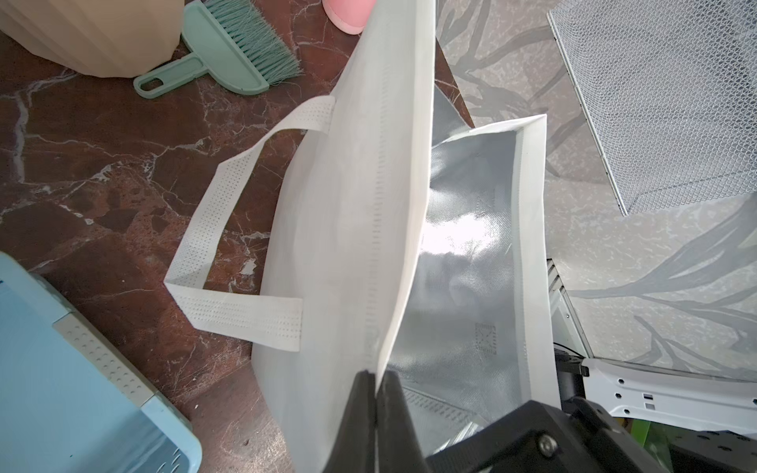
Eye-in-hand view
Input: If a horizontal line swept up the image from its bottom edge, which would it touch first, the green hand brush located at (x=235, y=45) or the white strip located at (x=222, y=319)?
Output: the white strip
Input: A laser rangefinder at the camera fires one pulse that strikes both the green hand brush located at (x=235, y=45) and the white strip located at (x=222, y=319). Does the reflection off the green hand brush located at (x=235, y=45) come back earlier?
Output: no
Input: If the photo were a map with north at the top, would the white strip located at (x=222, y=319) be north of the green hand brush located at (x=235, y=45)?
Output: no
Input: Making a collage where they overlap and the real depth order is kept, which of the green hand brush located at (x=235, y=45) or the white strip located at (x=222, y=319) goes in front?
Output: the white strip
Input: To move the green hand brush located at (x=235, y=45) to the centre of the picture, should it be slid left or right?
Output: right
